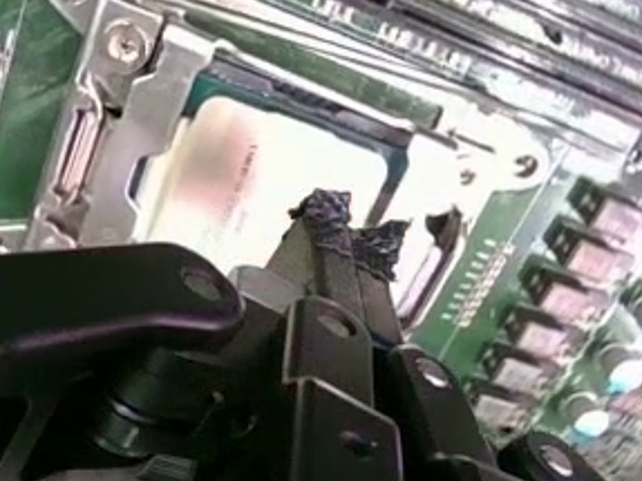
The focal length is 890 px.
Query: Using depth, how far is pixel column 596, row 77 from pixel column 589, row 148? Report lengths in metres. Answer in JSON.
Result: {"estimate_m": 0.015}
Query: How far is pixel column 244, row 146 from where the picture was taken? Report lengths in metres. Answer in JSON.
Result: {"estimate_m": 0.168}
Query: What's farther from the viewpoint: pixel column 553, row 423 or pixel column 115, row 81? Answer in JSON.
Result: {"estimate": "pixel column 553, row 423"}
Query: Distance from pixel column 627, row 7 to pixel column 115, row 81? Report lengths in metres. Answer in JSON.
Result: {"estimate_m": 0.095}
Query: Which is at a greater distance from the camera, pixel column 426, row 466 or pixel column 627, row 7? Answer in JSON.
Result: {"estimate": "pixel column 627, row 7"}
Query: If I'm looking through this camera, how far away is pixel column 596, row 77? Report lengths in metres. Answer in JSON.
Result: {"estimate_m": 0.176}
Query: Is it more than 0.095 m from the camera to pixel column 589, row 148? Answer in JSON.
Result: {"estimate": true}
